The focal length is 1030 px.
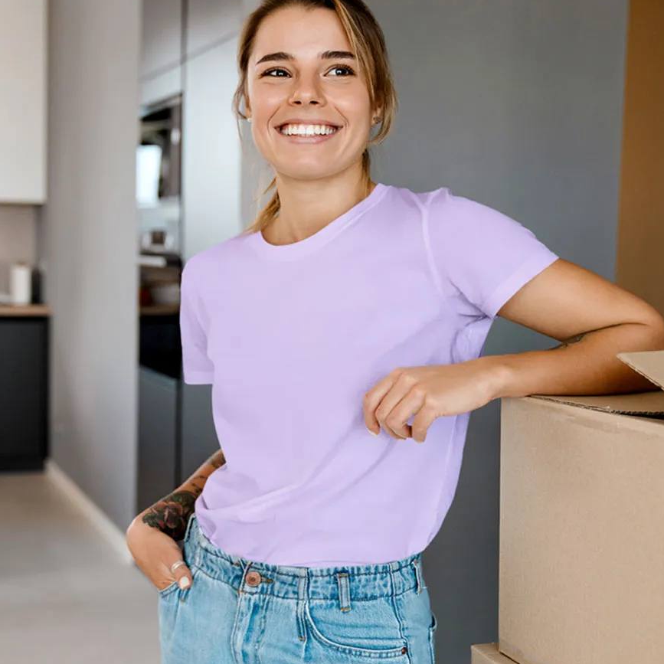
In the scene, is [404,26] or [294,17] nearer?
[294,17]

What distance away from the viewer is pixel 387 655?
1047 mm

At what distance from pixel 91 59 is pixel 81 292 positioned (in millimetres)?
1038

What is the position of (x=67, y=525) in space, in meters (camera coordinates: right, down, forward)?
(-1.13, 0.83, 4.42)

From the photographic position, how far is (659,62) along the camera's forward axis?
4.39 metres

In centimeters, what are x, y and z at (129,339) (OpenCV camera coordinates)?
(-77, 3, 394)

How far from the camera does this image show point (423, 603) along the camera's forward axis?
1.11 meters

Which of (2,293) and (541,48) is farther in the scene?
(2,293)

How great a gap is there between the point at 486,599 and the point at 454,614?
0.10 meters

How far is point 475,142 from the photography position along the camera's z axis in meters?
2.52

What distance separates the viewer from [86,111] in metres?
4.58

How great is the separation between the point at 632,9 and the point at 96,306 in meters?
2.67

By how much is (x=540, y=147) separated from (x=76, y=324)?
2.85 metres

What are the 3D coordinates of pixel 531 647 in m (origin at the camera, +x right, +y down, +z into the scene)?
(0.20, 0.32, 1.03)

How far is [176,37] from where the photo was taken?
337 cm

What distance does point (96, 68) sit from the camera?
4.41 meters

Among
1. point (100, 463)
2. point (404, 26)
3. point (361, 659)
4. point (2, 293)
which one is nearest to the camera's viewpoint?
point (361, 659)

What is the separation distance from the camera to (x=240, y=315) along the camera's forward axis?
1155 millimetres

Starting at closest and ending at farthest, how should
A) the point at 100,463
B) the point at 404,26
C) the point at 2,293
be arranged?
the point at 404,26, the point at 100,463, the point at 2,293

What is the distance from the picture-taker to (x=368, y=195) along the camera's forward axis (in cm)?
118

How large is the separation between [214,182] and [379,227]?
6.65ft

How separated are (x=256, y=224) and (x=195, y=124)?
204 cm

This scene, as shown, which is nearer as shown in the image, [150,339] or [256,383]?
[256,383]
